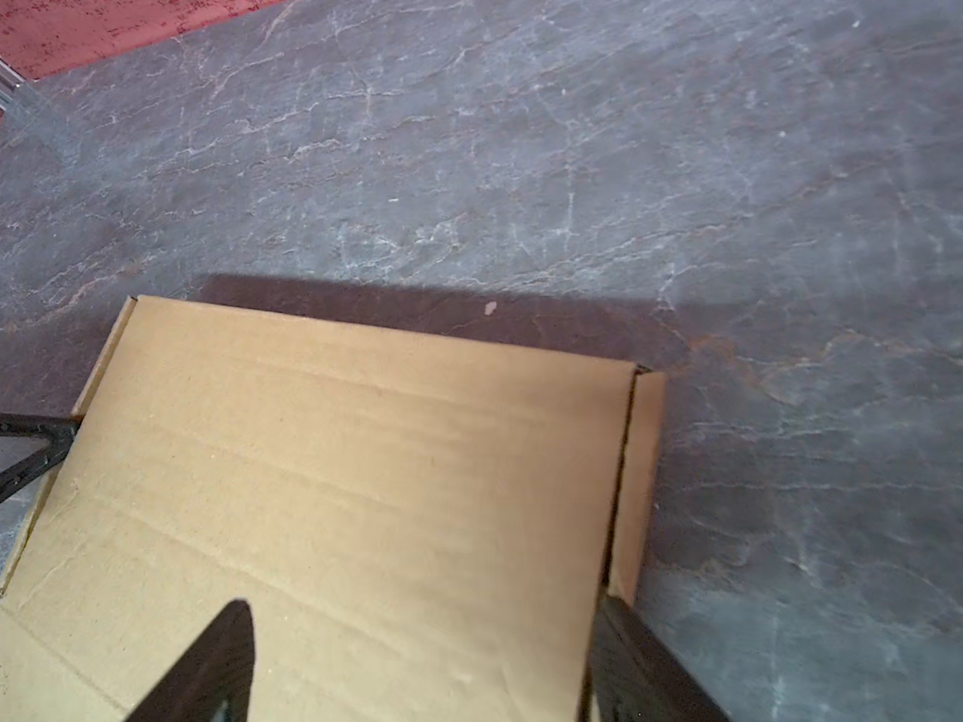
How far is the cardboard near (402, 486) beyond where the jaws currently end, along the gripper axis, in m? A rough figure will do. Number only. 0.08
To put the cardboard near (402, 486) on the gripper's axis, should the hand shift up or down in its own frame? down
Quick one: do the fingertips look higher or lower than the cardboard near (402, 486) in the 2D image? lower
